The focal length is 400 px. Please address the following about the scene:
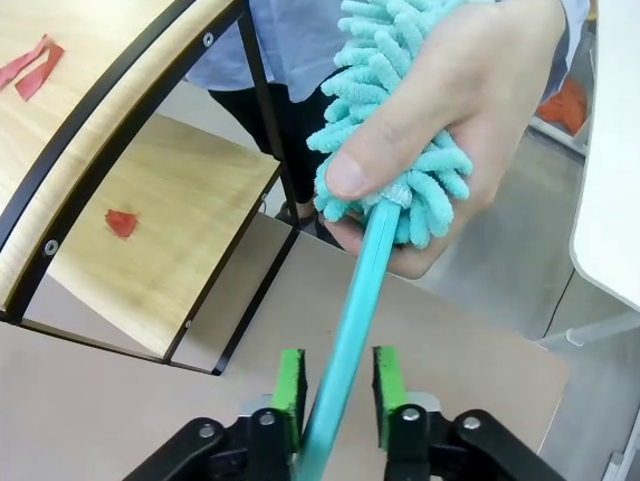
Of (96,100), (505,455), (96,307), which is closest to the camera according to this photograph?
(505,455)

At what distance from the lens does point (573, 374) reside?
46.13 inches

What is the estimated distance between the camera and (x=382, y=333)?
1.495 ft

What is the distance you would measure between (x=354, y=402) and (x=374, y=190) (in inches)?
13.94

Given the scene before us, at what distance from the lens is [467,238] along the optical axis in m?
1.410

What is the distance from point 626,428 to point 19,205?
172.5 cm

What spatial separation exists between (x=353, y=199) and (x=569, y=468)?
1.479 metres

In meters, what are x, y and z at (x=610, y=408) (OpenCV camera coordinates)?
(1.062, 0.603, 1.109)

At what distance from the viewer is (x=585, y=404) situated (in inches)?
44.44

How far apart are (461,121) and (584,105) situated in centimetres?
192.4

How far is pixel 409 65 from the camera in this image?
0.498 feet

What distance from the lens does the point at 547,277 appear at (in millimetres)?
1345

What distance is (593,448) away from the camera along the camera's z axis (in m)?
1.064

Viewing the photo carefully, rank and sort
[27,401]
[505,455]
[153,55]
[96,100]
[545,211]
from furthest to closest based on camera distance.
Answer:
[545,211] → [27,401] → [153,55] → [96,100] → [505,455]

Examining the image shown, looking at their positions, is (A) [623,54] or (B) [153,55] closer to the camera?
(B) [153,55]

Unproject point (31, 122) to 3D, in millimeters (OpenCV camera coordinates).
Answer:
(-148, -62, 165)

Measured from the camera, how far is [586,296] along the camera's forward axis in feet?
4.324

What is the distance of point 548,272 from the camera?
4.428 feet

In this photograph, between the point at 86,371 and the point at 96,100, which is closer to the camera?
the point at 96,100

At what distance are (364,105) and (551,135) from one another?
68.44 inches

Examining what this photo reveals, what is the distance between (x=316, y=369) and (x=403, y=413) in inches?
14.16

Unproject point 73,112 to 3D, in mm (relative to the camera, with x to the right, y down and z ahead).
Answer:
(-102, -54, 140)

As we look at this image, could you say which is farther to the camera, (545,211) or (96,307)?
(545,211)
